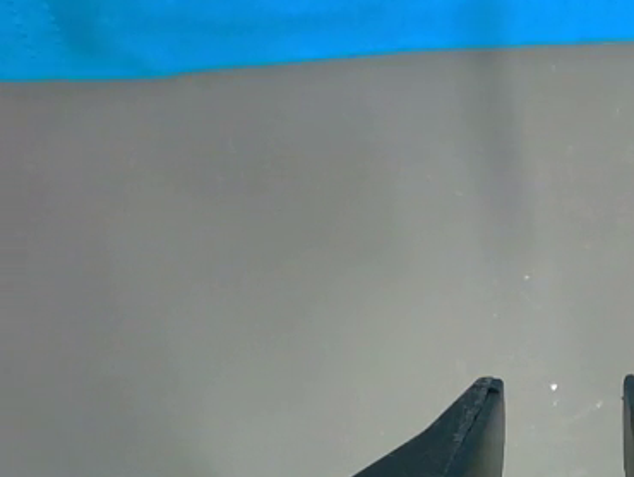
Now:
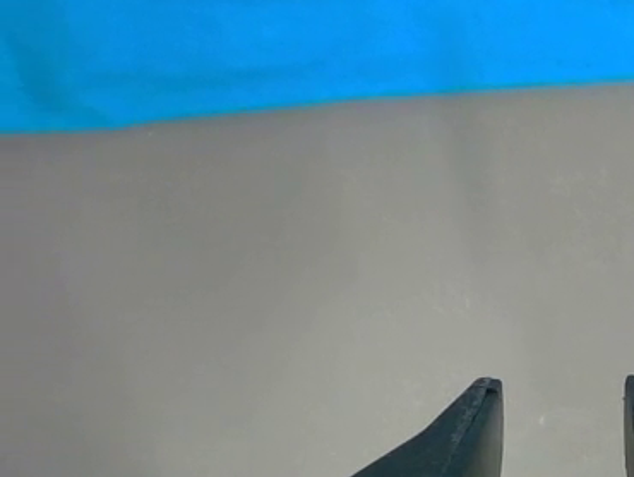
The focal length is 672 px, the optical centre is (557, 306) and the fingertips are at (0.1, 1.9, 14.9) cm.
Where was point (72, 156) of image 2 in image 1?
[114, 108]
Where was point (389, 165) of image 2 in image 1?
[424, 131]
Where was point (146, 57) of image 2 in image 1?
out of view
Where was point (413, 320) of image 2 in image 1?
[449, 306]
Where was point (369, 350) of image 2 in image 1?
[404, 338]
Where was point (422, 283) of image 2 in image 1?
[458, 267]
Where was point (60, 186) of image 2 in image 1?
[102, 141]
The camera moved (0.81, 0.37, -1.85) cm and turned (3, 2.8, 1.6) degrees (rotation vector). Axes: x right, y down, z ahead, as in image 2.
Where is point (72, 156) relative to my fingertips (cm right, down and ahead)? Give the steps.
In image 1: (114, 108)
Lens distortion: small
Corrected for the turn = (114, 108) rotated by (-3, -2.8, -1.6) degrees = (67, 153)
Disparity in x = 67 − 72 = -5 px, too small to triangulate
Estimated depth ≈ 18.5 cm
Right of the camera ≈ -13.6 cm
Down from the camera ≈ -4.2 cm
Offset = (right, down, depth) − fingertips = (-13.6, -4.2, 18.5) − (0.1, 1.9, 14.9) = (-13.7, -6.1, 3.6) cm
Would the fingertips close on that exact spot? no
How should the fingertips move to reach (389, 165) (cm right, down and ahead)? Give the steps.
In image 1: (424, 131)
Lens distortion: small
Corrected for the turn = (424, 131) rotated by (-3, -2.8, -1.6) degrees = (387, 171)
Disparity in y = 171 − 165 = 6 px, too small to triangulate
Estimated depth ≈ 21.9 cm
Right of the camera = (x − centre x) × depth / focal length = (389 − 557) × 21.9 / 672 = -5.5 cm
Down from the camera = (y − centre y) × depth / focal length = (165 − 306) × 21.9 / 672 = -4.6 cm
Offset = (right, down, depth) − fingertips = (-5.5, -4.6, 21.9) − (0.1, 1.9, 14.9) = (-5.6, -6.5, 7.0) cm
Would the fingertips close on that exact spot? no
